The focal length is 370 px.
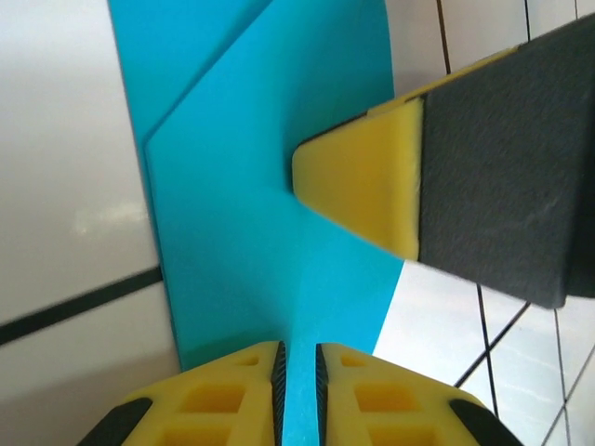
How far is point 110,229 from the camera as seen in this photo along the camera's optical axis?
76 millimetres

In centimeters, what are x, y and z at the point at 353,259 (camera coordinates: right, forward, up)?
(1.9, 12.1, -1.1)

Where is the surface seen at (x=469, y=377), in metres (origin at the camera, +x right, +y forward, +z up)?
(0.082, 0.174, -0.073)

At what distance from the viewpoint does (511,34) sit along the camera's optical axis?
0.653 ft

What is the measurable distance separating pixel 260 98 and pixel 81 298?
64mm

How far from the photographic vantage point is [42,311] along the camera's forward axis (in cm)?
6.9

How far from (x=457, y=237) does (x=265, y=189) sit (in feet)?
0.162

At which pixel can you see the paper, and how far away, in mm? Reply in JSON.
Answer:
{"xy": [242, 185], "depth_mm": 95}

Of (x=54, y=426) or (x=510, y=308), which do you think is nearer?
(x=54, y=426)

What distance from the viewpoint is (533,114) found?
0.222 feet

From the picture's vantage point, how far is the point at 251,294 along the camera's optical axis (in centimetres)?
9.7

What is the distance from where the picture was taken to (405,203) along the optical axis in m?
0.077

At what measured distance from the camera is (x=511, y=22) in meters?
0.199

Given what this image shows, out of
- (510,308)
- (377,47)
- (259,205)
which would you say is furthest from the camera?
(510,308)

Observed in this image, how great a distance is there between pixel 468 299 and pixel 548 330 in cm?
11.7

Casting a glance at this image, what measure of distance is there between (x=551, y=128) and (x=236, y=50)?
73mm

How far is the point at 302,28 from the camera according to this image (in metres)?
0.106

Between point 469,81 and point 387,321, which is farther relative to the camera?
point 387,321
